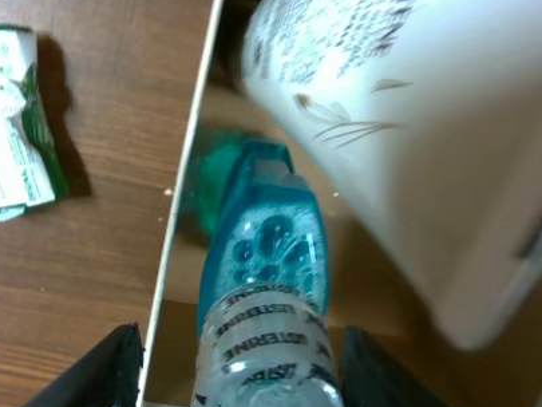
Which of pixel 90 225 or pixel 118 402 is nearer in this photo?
pixel 118 402

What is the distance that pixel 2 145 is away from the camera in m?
0.198

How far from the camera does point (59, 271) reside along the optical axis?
25.3 cm

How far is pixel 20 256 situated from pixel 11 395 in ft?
0.321

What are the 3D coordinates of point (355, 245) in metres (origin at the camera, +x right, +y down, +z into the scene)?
(0.052, 0.026, 0.276)

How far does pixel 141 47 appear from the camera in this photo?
226 mm

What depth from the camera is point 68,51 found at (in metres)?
0.220

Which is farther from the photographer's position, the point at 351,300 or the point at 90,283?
the point at 351,300

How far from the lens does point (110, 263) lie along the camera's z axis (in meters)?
0.256

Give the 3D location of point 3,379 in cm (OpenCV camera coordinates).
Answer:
(-17.1, 11.2, 26.7)

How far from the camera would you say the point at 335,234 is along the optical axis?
0.272 metres

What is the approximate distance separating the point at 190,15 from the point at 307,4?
14.3 cm

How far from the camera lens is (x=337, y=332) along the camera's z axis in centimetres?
28.4

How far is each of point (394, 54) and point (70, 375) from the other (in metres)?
0.072

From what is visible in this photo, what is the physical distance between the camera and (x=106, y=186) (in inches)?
9.57

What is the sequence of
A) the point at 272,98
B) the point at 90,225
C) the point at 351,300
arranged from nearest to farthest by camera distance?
the point at 272,98
the point at 90,225
the point at 351,300

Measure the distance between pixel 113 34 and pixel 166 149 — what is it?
0.219 feet

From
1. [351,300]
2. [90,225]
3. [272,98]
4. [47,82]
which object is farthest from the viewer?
[351,300]

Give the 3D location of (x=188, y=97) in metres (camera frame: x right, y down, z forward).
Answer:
(-0.046, -0.059, 0.236)

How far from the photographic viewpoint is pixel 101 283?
259mm

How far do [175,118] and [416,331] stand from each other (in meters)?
0.209

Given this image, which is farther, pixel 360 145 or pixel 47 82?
pixel 47 82

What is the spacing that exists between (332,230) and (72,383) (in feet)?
0.712
